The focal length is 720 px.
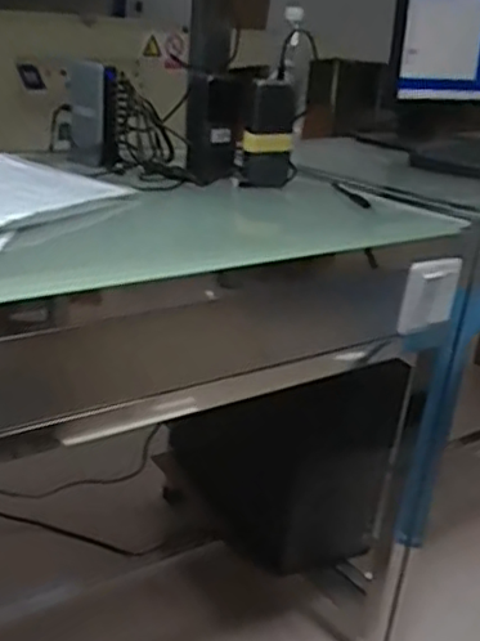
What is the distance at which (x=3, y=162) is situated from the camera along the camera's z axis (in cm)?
89.3

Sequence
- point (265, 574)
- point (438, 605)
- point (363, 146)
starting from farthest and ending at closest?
point (363, 146)
point (438, 605)
point (265, 574)

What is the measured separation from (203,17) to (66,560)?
3.667 ft

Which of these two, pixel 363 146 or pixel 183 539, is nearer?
pixel 183 539

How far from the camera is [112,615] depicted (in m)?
1.155

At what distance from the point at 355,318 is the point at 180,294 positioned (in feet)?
1.064

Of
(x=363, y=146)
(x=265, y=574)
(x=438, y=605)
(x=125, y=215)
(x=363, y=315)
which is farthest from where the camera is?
(x=363, y=146)

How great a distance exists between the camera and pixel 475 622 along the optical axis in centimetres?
130.0

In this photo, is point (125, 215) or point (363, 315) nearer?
point (125, 215)

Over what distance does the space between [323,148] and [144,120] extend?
522 millimetres

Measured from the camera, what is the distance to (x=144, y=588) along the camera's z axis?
3.870 ft

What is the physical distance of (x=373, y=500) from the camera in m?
1.191

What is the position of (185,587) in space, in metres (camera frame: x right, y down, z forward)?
(-0.091, 0.453, 1.196)

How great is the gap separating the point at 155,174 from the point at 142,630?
73.7cm

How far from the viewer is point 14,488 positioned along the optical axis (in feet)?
4.536

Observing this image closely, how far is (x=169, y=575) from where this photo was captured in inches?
46.91

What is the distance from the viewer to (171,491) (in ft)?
5.113

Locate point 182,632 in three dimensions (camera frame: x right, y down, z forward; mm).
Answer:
(-97, 527, 1184)

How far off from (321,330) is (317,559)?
461 mm

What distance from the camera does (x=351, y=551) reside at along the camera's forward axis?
120.6 cm

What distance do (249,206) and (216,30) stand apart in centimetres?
63.0

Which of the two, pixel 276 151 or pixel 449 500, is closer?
pixel 276 151

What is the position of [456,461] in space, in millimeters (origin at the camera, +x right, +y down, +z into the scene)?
(488, 322, 1676)
